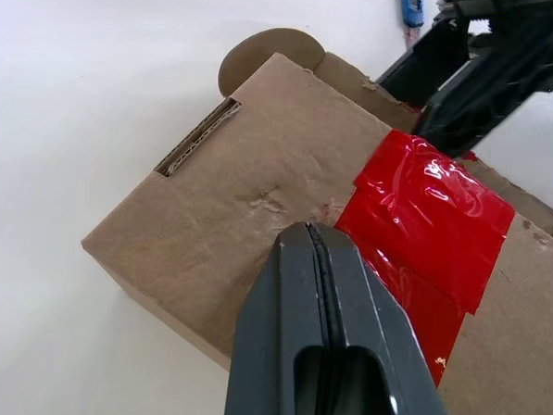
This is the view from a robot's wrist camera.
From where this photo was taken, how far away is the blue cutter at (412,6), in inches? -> Approximately 9.8 inches
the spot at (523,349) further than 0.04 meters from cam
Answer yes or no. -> Yes
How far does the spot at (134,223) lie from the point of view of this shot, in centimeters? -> Approximately 9.8 centimeters
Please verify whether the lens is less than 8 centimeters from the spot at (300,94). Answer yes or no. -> No
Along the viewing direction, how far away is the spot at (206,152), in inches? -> Approximately 4.4 inches
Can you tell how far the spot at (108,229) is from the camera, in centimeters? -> Approximately 9.6 centimeters
